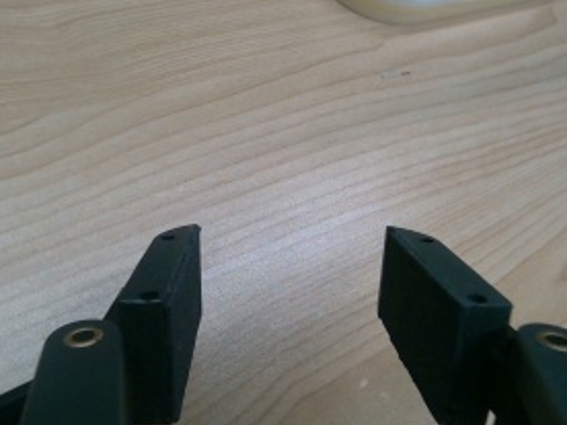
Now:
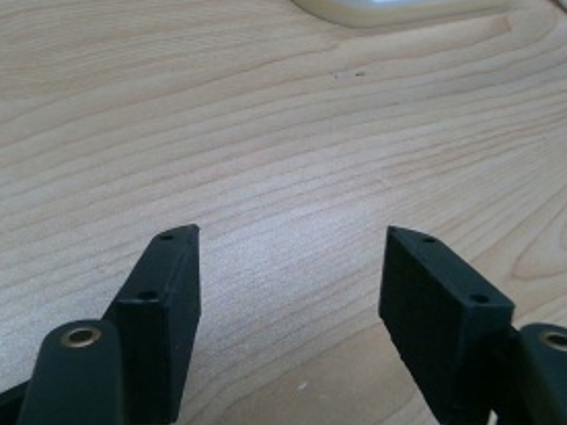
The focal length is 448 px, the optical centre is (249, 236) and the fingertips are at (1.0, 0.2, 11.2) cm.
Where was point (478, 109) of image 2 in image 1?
[524, 107]
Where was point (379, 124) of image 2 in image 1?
[426, 124]
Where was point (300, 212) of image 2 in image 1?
[354, 215]
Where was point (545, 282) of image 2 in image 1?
out of view
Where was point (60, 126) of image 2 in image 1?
[123, 132]
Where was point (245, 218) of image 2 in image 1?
[301, 221]
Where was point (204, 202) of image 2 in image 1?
[262, 205]
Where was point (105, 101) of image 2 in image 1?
[163, 107]
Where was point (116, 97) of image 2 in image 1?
[173, 102]
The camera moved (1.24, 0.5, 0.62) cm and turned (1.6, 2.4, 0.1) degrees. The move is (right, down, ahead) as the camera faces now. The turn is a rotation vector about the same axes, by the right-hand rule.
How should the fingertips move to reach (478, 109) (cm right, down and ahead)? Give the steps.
In image 1: (524, 107)
Lens distortion: small
Corrected for the turn = (524, 107) rotated by (-1.6, -2.4, -0.1) degrees = (497, 123)
Shift in x = 497 - 478 = 19 px
Pixels from centre = 497 - 249 = 248 px
Depth = (focal length · move right - pixels from centre · move ahead) / shift = (448 · 1.24 - 248 · 0.62) / 19 = (555.52 - 153.76) / 19 = 401.76 / 19 = 21.1 cm
Right of the camera = (x - centre x) · depth / focal length = (478 - 249) · 21.1 / 448 = 10.8 cm
Down from the camera = (y - centre y) · depth / focal length = (109 - 236) · 21.1 / 448 = -6.0 cm
Offset = (right, down, depth) - fingertips = (10.8, -6.0, 21.1) - (1.0, 0.2, 11.2) = (9.8, -6.2, 9.9) cm
Is that point where the fingertips would close? no
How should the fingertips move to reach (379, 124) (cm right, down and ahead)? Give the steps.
In image 1: (426, 124)
Lens distortion: small
Corrected for the turn = (426, 124) rotated by (-1.6, -2.4, -0.1) degrees = (403, 139)
Shift in x = 403 - 379 = 24 px
Pixels from centre = 403 - 249 = 154 px
Depth = (focal length · move right - pixels from centre · move ahead) / shift = (448 · 1.24 - 154 · 0.62) / 24 = (555.52 - 95.48) / 24 = 460.04 / 24 = 19.2 cm
Right of the camera = (x - centre x) · depth / focal length = (379 - 249) · 19.2 / 448 = 5.6 cm
Down from the camera = (y - centre y) · depth / focal length = (124 - 236) · 19.2 / 448 = -4.8 cm
Offset = (right, down, depth) - fingertips = (5.6, -4.8, 19.2) - (1.0, 0.2, 11.2) = (4.6, -5.0, 8.0) cm
Is that point where the fingertips would close? no
